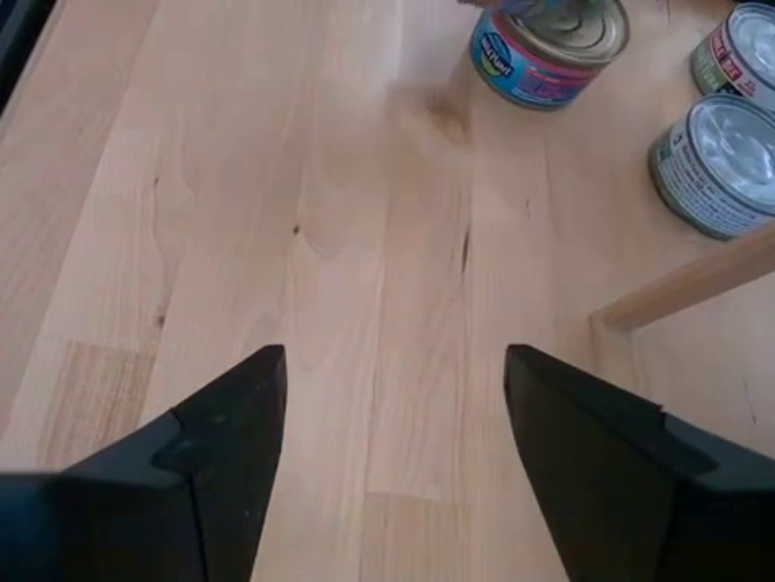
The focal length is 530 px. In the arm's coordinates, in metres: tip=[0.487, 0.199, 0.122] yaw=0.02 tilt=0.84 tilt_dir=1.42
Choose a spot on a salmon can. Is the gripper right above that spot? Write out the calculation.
Salmon can: at (730, 167)
Spot straight below the gripper: (313, 467)
Error right in the picture ≈ 0.230 m
Error up in the picture ≈ 0.165 m
Picture right, in the arm's axes = (cos(yaw), sin(yaw)) = (cos(0.02), sin(0.02)) = (1.000, 0.020)
Picture up, in the arm's axes = (-sin(yaw), cos(yaw)) = (-0.020, 1.000)
Move = error right · picture right + error up · picture up = 0.230 · (1.000, 0.020) + 0.165 · (-0.020, 1.000) = (0.227, 0.170) m
New position = tip + move = (0.487, 0.199) + (0.227, 0.170) = (0.714, 0.369) m
Distance to move = √(0.227² + 0.170²) = 0.284 m
Lined up (within 0.02 m)? 0.284 ≥ 0.02, so no
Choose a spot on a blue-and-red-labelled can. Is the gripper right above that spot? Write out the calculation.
Blue-and-red-labelled can: at (541, 55)
Spot straight below the gripper: (313, 467)
Error right in the picture ≈ 0.115 m
Error up in the picture ≈ 0.216 m
Picture right, in the arm's axes = (cos(yaw), sin(yaw)) = (cos(0.02), sin(0.02)) = (1.000, 0.020)
Picture up, in the arm's axes = (-sin(yaw), cos(yaw)) = (-0.020, 1.000)
Move = error right · picture right + error up · picture up = 0.115 · (1.000, 0.020) + 0.216 · (-0.020, 1.000) = (0.111, 0.218) m
New position = tip + move = (0.487, 0.199) + (0.111, 0.218) = (0.598, 0.417) m
Distance to move = √(0.111² + 0.218²) = 0.245 m
Lined up (within 0.02 m)? 0.245 ≥ 0.02, so no
